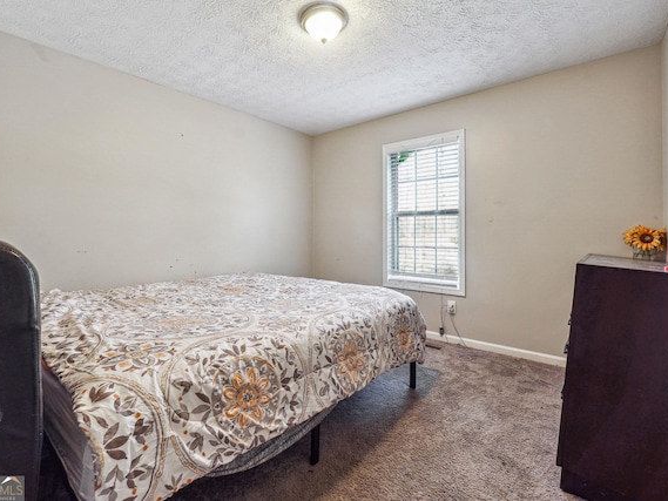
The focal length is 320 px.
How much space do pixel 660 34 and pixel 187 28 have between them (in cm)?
312

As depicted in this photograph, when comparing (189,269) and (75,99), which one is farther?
(189,269)

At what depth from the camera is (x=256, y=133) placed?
3658mm

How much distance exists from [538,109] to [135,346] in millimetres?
3275

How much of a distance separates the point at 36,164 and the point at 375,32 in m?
2.50

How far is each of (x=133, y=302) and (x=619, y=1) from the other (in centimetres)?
336

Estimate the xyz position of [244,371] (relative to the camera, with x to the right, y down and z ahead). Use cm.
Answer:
(-33, 45, 119)

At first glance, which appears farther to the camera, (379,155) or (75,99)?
(379,155)

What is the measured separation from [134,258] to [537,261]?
343 cm

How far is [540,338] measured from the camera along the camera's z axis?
2.79 m

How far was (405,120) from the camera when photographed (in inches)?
138

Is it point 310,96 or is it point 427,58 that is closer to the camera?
point 427,58

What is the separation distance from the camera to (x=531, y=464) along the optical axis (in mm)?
1564

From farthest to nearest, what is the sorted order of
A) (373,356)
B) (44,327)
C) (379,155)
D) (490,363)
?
(379,155), (490,363), (373,356), (44,327)

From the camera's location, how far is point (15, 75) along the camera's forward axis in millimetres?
2128

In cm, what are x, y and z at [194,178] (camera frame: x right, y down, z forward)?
(-136, -69, 310)

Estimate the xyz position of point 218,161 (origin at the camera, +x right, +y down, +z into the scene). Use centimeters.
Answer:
(-119, -92, 330)

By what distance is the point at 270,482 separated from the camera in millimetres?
1408

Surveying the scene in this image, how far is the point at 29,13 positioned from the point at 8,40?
1.22 feet

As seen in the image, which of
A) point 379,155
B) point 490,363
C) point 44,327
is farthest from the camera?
point 379,155

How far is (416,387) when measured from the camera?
231 cm

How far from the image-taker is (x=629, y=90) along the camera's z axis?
94.6 inches

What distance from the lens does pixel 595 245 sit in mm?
2552
